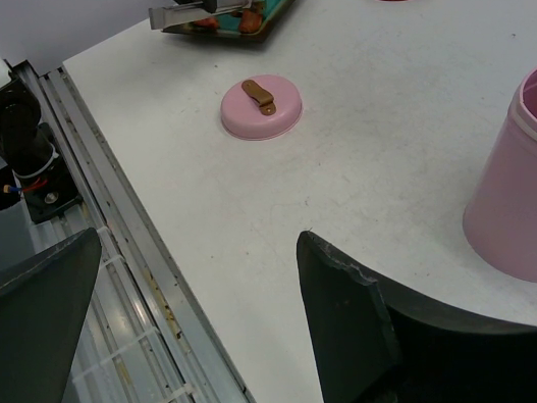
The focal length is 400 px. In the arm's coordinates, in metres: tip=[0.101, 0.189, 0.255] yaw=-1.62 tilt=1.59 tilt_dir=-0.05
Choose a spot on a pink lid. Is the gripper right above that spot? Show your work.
Pink lid: at (242, 116)
Going straight down, the gripper lands at: (273, 398)
Offset right in the image: about -0.009 m
Offset up in the image: about 0.325 m
Image right, in the arm's axes = (cos(yaw), sin(yaw)) = (cos(-1.62), sin(-1.62)) = (-0.049, -0.999)
Image up, in the arm's axes = (-sin(yaw), cos(yaw)) = (0.999, -0.049)
Move = offset right * image right + offset up * image up = -0.009 * (-0.049, -0.999) + 0.325 * (0.999, -0.049) = (0.325, -0.007) m
Goal = tip + move = (0.101, 0.189) + (0.325, -0.007) = (0.426, 0.182) m
Distance to move = sqrt(0.325^2 + (-0.007)^2) = 0.325 m
Lined up (within 0.02 m)? 0.325 >= 0.02, so no
